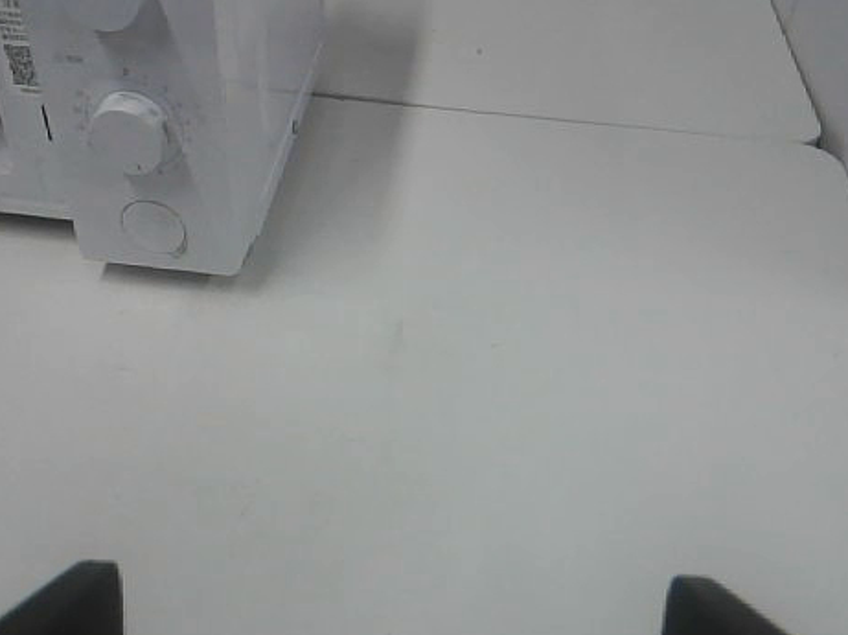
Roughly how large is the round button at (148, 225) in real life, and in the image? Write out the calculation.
Real size ≈ 3.6 cm
Endpoints: (121, 216), (186, 238)
Size in the image = √((186 - 121)² + (238 - 216)²) = 69 px
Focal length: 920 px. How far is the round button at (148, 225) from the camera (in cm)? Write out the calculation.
Distance from the camera = focal length × real size / size in the image = 920 × 3.6 / 69 = 48.0 cm
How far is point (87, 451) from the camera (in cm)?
44.6
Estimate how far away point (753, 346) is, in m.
0.523
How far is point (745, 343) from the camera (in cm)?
52.5
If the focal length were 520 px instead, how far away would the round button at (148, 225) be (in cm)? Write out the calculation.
Distance from the camera = focal length × real size / size in the image = 520 × 3.6 / 69 = 27.1 cm
